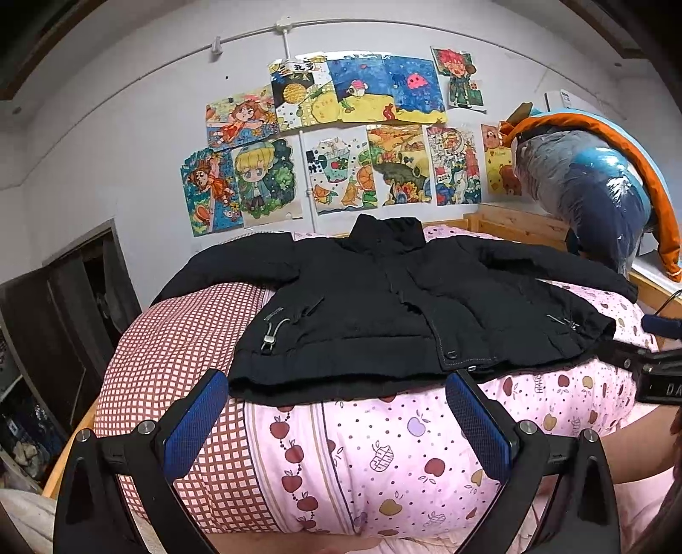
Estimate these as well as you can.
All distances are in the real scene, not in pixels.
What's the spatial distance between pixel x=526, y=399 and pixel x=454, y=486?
0.107 metres
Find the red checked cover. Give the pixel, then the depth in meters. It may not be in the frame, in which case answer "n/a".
x=179, y=350, 0.297 metres
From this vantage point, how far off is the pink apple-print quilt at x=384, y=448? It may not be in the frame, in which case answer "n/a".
0.186 metres
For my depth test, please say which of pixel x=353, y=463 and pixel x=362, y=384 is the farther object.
pixel x=362, y=384
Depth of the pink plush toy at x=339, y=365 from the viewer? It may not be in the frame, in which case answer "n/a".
n/a
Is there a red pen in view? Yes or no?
no
